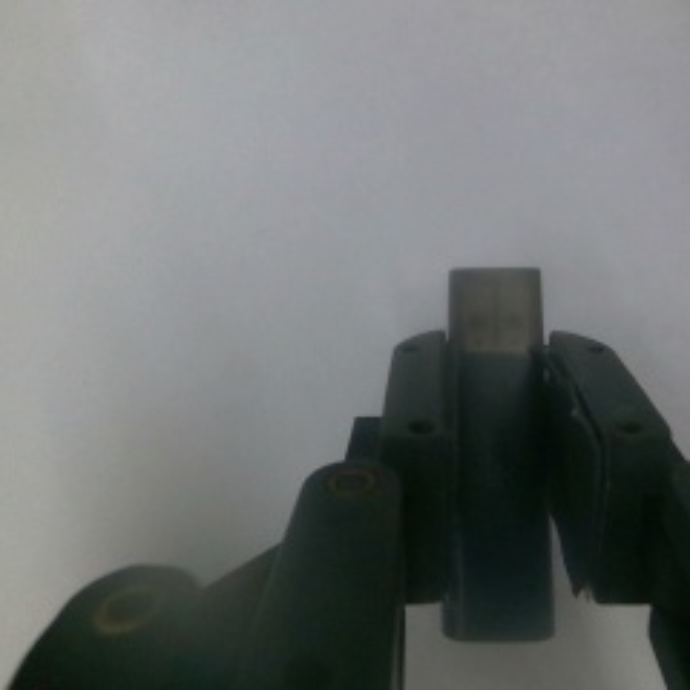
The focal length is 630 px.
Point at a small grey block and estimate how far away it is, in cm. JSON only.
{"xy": [495, 432], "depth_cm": 9.2}
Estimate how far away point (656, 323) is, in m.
0.14
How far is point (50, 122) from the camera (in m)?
0.17
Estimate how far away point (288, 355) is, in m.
0.15
